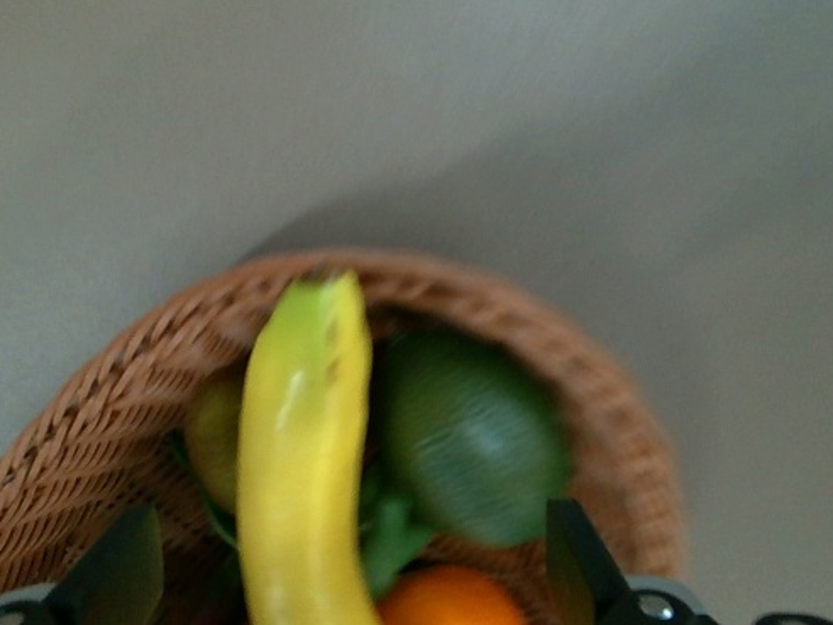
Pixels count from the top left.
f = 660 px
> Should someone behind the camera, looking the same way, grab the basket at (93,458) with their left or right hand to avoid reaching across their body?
left
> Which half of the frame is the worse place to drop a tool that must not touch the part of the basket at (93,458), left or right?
left
